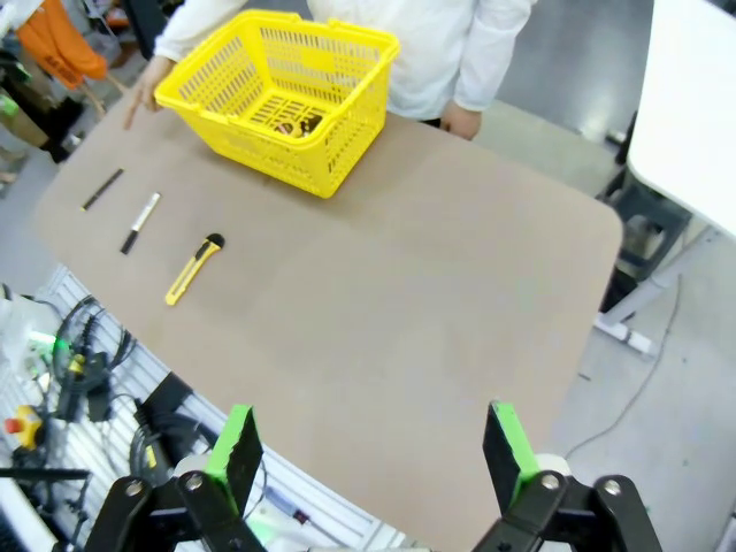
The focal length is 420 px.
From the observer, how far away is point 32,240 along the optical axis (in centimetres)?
197.0

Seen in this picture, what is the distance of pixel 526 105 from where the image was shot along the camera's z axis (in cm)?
186.8

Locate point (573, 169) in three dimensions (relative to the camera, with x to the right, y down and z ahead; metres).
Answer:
(0.943, -0.533, 1.718)

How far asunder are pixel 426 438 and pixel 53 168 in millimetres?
2949

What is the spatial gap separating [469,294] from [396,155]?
0.279 metres

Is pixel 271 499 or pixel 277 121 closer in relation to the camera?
pixel 271 499

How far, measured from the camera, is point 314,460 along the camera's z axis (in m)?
0.530

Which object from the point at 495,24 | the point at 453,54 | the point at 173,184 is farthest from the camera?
the point at 173,184

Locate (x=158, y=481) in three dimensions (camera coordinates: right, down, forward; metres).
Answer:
(-0.377, 0.351, 0.626)

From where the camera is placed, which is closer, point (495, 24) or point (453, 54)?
point (495, 24)

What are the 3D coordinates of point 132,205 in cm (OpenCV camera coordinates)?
(-47.7, -16.2, 74.3)

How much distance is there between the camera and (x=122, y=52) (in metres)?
2.541

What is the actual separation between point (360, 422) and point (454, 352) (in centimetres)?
16.1

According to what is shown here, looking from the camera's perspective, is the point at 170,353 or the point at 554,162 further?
the point at 554,162

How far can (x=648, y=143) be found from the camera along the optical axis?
0.676 meters

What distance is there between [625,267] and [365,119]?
51.55 inches

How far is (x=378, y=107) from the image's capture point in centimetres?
62.9

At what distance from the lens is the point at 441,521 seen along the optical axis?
481 millimetres

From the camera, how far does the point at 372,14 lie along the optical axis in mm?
615

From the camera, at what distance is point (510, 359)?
21.68 inches

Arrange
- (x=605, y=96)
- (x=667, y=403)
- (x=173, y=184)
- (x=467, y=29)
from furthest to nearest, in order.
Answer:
1. (x=605, y=96)
2. (x=667, y=403)
3. (x=173, y=184)
4. (x=467, y=29)

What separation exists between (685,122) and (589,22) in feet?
6.952

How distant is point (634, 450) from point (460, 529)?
120.7 centimetres
